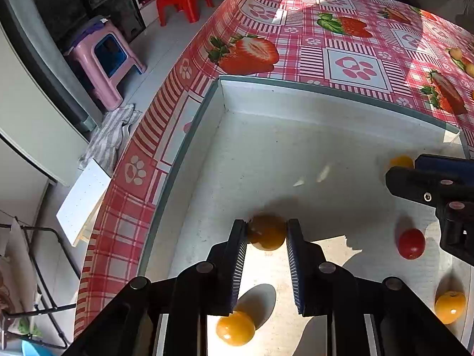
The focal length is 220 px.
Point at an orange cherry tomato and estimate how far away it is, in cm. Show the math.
Pixel: (267, 233)
Edges: (266, 251), (267, 213)
Apparent size = √((267 - 266)² + (251 - 213)²) = 38 px
Physical size ≈ 2.1 cm
Distance = focal length × physical size / apparent size = 220 × 2.1 / 38 = 12.2 cm
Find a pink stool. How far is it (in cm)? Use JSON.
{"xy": [105, 58], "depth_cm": 84.5}
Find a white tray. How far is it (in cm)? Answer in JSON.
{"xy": [300, 97], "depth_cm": 15.3}
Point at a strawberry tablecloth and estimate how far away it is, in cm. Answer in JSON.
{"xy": [350, 44], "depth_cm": 23.9}
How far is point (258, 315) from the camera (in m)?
0.11
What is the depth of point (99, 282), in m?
0.08
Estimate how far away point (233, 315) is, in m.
0.09
